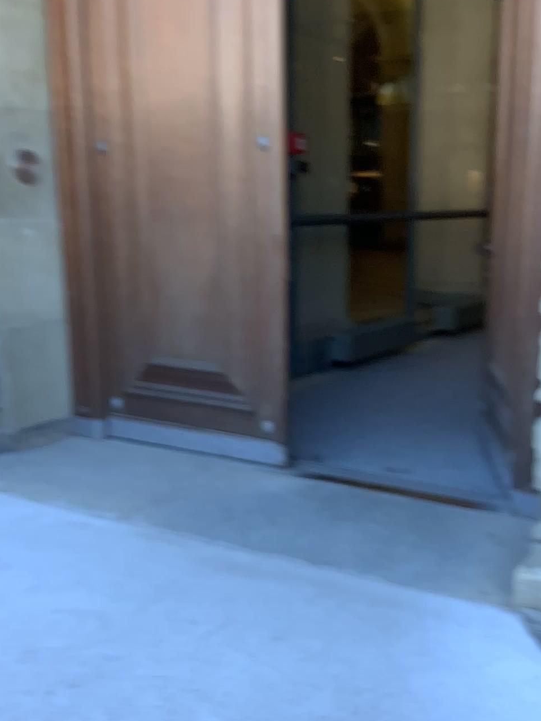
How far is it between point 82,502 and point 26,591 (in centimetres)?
82

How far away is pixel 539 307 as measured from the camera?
9.30ft

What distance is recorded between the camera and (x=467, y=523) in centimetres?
352

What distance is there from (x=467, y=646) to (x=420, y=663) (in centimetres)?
17

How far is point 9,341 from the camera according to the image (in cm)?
465

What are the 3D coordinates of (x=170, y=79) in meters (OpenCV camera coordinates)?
(-0.45, -1.28, 4.29)

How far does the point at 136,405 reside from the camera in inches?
185

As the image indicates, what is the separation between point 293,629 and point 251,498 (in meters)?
1.15

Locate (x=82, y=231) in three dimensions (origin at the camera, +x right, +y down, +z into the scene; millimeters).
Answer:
(-948, -645, 4711)

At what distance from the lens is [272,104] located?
4045 mm

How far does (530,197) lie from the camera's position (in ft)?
10.4

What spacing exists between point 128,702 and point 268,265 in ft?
7.33

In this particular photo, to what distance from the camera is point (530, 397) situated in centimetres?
322

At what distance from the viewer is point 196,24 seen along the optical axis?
4164 millimetres

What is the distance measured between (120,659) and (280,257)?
212 cm

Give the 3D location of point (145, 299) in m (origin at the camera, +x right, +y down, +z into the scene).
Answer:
(-0.62, -0.30, 4.58)

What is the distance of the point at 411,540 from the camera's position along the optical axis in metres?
3.34
